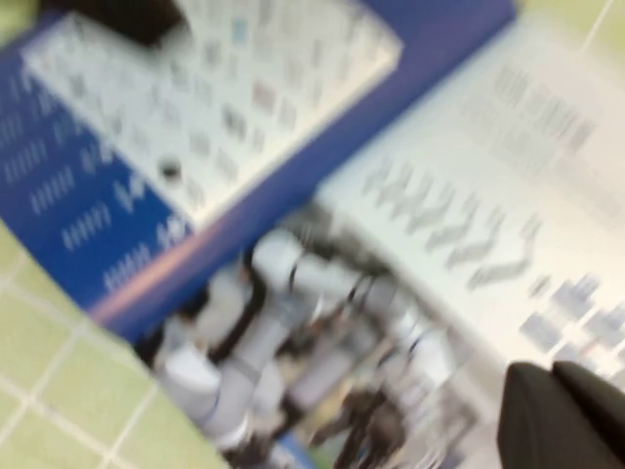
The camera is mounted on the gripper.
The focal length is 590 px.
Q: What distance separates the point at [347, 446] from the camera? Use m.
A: 0.256 m
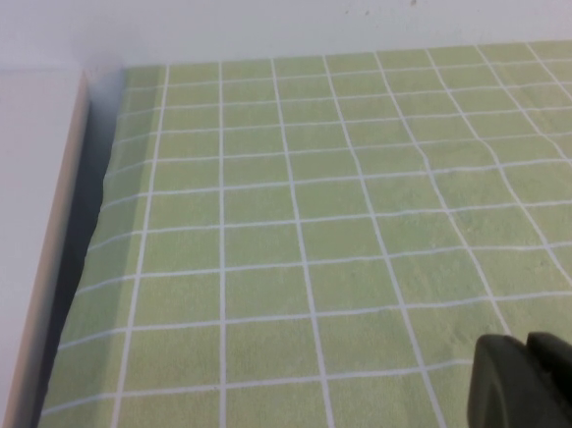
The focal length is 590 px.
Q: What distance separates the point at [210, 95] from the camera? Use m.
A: 0.538 m
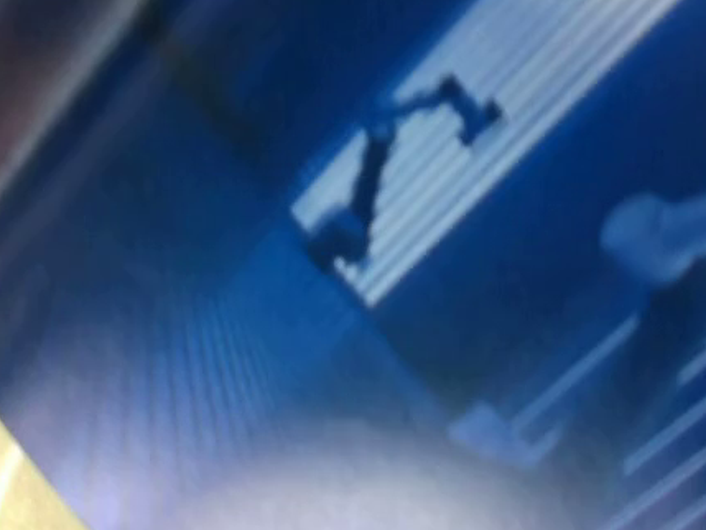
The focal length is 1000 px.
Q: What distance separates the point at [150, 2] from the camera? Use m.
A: 0.143 m
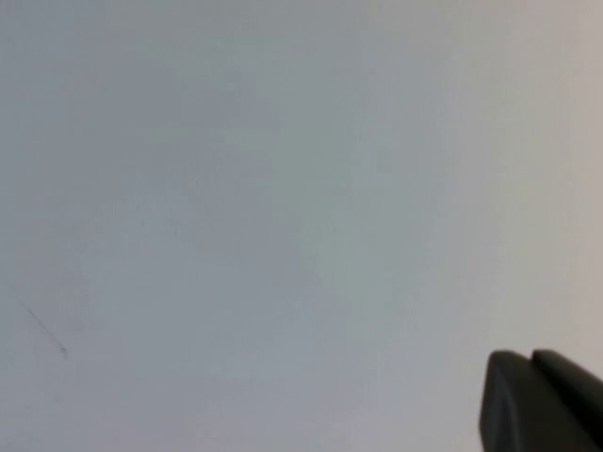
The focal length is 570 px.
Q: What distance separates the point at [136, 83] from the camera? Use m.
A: 0.291 m
